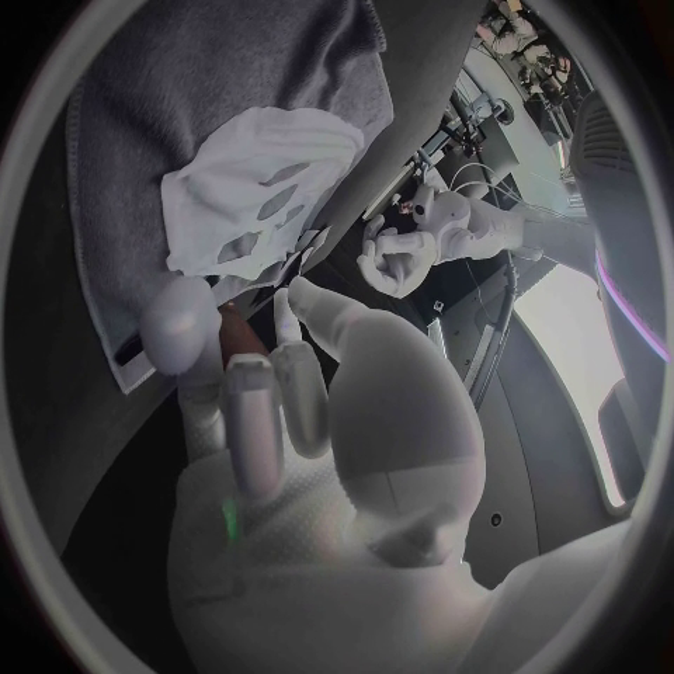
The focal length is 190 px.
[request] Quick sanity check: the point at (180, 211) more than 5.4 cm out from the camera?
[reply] Yes.
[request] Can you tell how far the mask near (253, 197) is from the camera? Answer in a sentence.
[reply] From where the picture was taken, the mask near (253, 197) is about 13.4 cm away.
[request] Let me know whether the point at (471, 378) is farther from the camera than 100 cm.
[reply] No.
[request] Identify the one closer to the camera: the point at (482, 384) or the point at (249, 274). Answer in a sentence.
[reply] In this photo, of the point at (482, 384) and the point at (249, 274), the one closer to the camera is the point at (249, 274).
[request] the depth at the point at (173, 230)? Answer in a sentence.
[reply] From the lens, the point at (173, 230) is about 8.9 cm away.
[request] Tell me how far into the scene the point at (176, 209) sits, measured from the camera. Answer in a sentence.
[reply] By my estimate, the point at (176, 209) is 8.1 cm from the camera.
